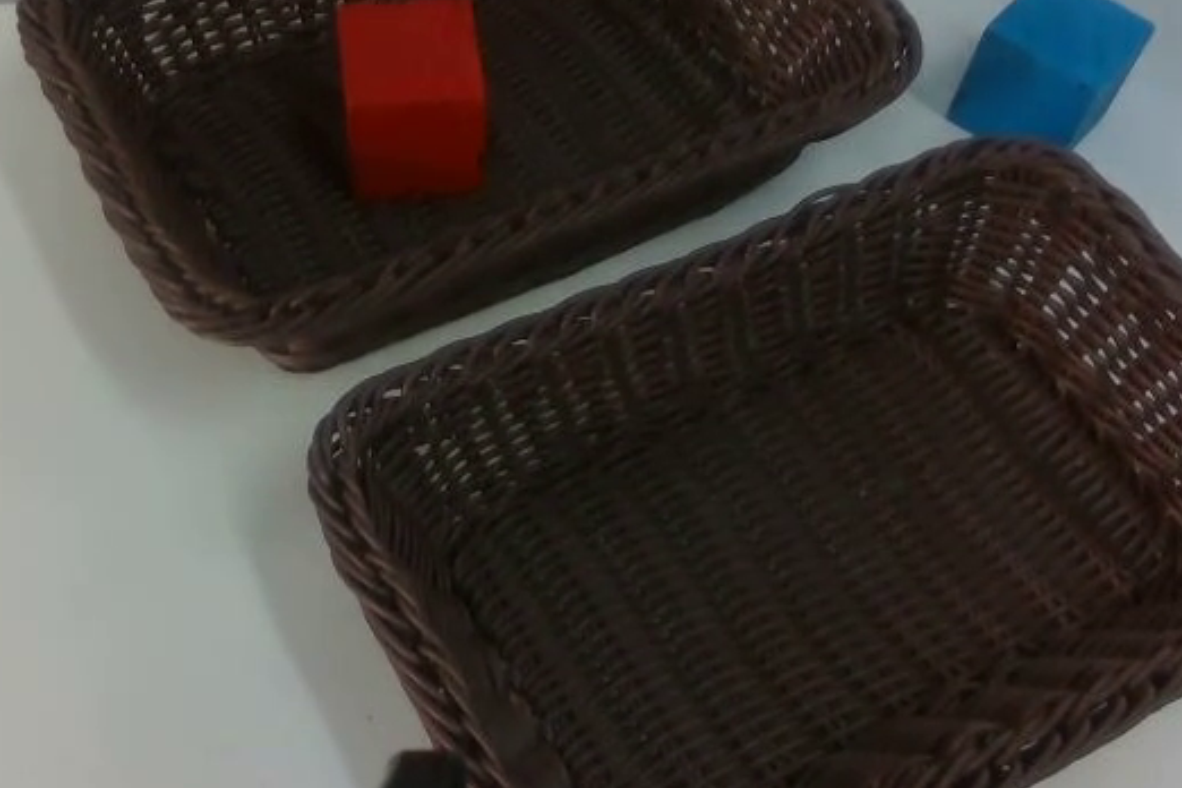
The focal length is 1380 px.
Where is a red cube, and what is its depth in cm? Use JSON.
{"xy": [415, 89], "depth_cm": 48.3}
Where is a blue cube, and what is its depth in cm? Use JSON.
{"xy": [1054, 60], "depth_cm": 53.1}
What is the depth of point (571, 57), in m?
0.567
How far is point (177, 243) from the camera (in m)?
0.444
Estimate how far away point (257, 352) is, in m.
0.509
